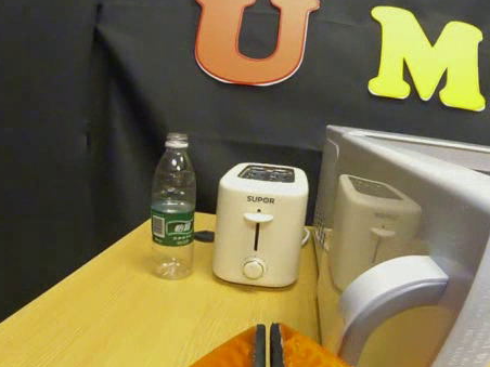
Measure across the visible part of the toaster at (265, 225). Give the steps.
Physical size: about 11.4 cm
Opposite edges: (216, 222), (304, 229)
Size in pixels = sqrt((304 - 216)^2 + (229 - 222)^2) = 88 px
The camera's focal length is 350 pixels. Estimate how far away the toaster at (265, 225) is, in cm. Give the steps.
Depth = focal length * physical size / size in pixels = 350 * 11.4 / 88 = 45.3 cm
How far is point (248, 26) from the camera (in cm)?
77.7
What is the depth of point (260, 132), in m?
0.803
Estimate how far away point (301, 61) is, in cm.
79.4
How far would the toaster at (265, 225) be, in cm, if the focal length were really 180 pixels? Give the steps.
Depth = focal length * physical size / size in pixels = 180 * 11.4 / 88 = 23.3 cm
